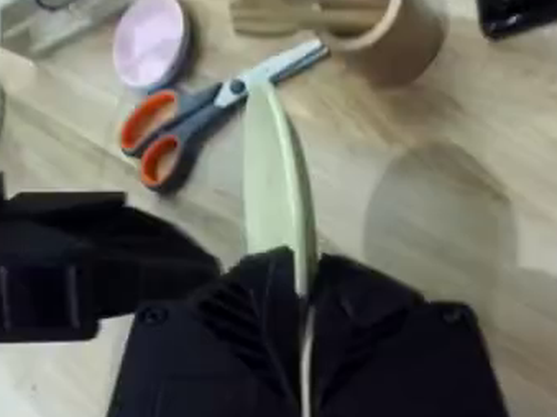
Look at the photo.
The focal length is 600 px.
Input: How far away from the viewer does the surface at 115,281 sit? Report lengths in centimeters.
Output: It's about 23.8 centimeters away.
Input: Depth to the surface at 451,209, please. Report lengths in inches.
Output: About 13.6 inches from the camera.
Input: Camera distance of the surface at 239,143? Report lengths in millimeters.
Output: Depth: 443 millimeters.
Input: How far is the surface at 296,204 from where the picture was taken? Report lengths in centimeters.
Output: 18.3 centimeters or so.
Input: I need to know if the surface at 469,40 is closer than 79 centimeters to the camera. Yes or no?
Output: yes
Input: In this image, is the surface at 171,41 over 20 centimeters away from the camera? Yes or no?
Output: yes
